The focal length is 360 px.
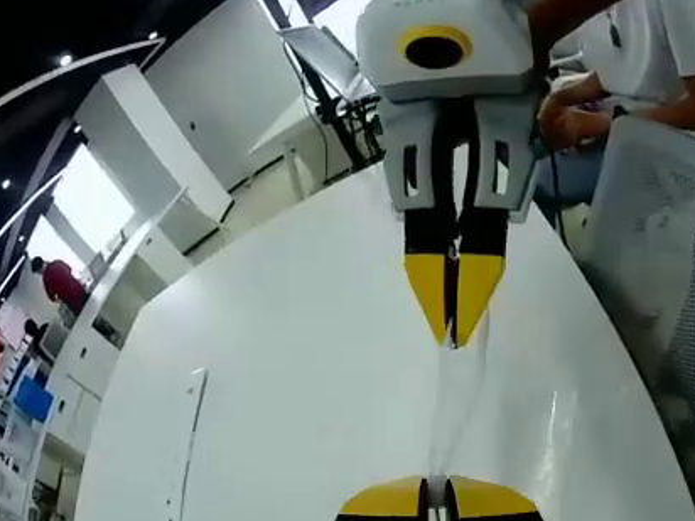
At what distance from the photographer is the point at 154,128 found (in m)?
3.885

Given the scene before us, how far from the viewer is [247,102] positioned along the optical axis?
4565 millimetres

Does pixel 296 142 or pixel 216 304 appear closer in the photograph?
pixel 216 304

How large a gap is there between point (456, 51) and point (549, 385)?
10.56 inches

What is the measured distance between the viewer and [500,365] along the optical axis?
0.980ft

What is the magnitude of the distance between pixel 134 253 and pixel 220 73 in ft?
9.585

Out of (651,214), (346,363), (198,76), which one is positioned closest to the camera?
(651,214)

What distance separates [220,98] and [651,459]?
213.89 inches

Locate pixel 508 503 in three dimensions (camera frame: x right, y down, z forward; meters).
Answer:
(0.040, 0.064, 0.071)

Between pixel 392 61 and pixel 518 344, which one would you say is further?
pixel 518 344

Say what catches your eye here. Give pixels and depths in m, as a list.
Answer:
- white table (269,429): 0.403 m

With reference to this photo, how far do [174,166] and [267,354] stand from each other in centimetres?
433.6

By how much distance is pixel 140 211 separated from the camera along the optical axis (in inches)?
168.60

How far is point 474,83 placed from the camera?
0.472 feet

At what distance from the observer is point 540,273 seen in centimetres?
34.7

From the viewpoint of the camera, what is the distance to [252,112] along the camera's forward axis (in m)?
4.641

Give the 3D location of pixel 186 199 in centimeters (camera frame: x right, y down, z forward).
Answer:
(-199.9, -78.1, 402.8)

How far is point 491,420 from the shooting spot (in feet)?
0.867
